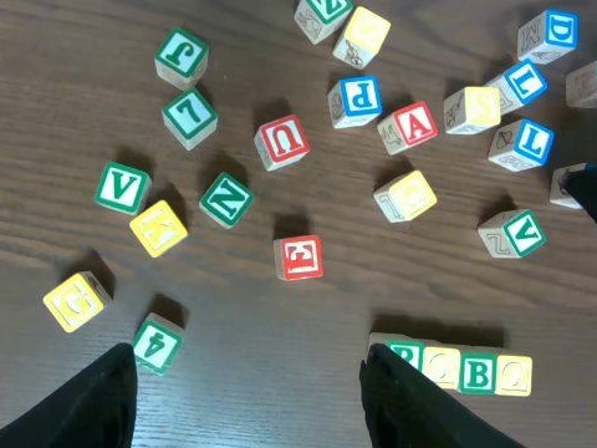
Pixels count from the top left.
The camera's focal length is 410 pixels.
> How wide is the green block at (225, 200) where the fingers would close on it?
30 millimeters
